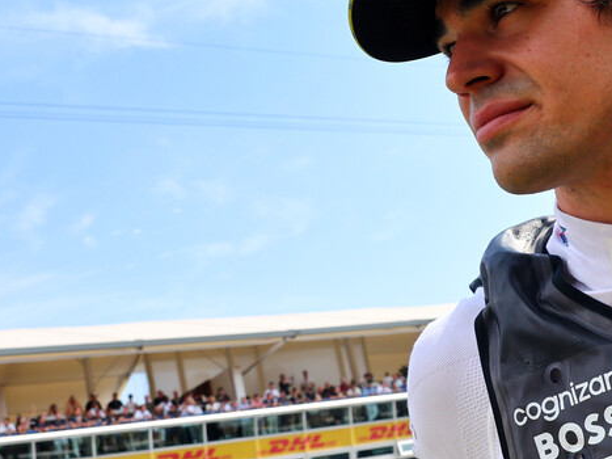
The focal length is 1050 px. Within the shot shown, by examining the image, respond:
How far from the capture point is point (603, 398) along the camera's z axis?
125cm

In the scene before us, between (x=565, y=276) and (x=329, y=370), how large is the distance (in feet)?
129

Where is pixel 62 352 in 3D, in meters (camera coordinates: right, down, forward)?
(-7.68, 3.93, 34.43)

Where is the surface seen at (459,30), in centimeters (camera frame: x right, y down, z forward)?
(21, -26, 140)

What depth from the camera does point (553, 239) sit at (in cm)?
152

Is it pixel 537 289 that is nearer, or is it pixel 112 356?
pixel 537 289

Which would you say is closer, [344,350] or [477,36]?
[477,36]

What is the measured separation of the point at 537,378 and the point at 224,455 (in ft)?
96.8

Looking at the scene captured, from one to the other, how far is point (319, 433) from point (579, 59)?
30339 millimetres

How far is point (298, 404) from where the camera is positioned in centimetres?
3374

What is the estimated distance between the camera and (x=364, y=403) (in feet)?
104

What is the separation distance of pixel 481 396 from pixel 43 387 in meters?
38.0

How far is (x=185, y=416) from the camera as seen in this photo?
31303 millimetres

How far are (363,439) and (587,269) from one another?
30570mm

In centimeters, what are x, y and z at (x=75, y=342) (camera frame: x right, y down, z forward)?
(-733, 368, 3472)

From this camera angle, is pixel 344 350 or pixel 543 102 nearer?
pixel 543 102

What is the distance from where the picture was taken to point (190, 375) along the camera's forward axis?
127 ft

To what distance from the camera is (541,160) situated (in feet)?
4.25

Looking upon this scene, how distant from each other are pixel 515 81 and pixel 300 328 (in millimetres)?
37371

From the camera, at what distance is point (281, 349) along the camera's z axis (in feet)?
130

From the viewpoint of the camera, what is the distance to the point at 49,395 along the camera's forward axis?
38.0m
